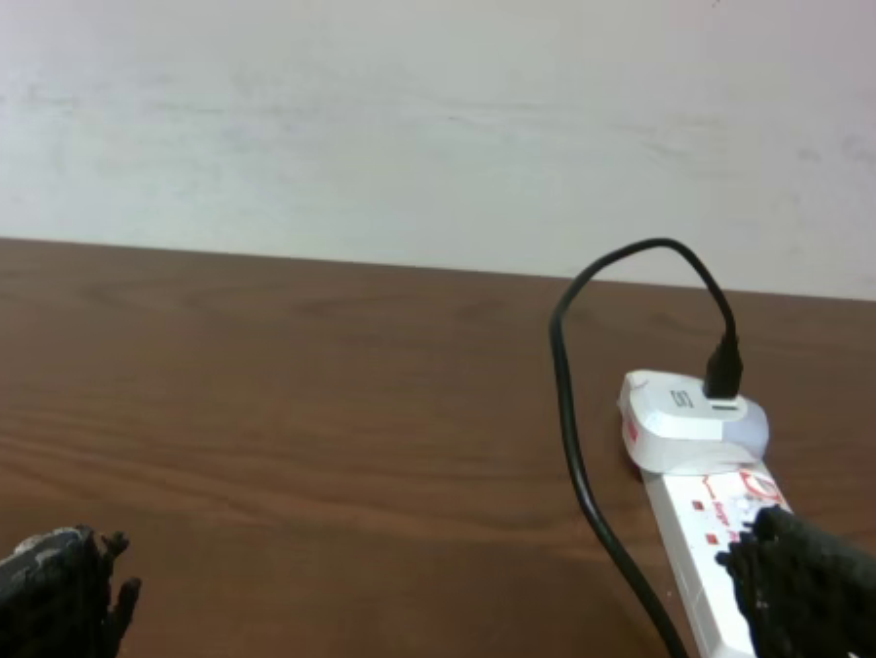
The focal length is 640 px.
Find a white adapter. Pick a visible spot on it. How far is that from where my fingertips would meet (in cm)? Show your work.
Where the fingertips would meet: pixel (408, 581), depth ≈ 9.5 cm
White adapter: pixel (695, 438), depth ≈ 31.7 cm
Forward = object depth - fingertip depth = 31.7 - 9.5 = 22.2 cm
Right of the fingertips ≈ 14.4 cm
Down from the fingertips ≈ 1.0 cm
Distance = sqrt(forward^2 + right^2 + down^2) = sqrt(22.2^2 + 14.4^2 + 1.0^2) = 26.5 cm
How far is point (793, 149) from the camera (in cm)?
54.0
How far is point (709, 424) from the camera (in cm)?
31.8
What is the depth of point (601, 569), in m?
0.306
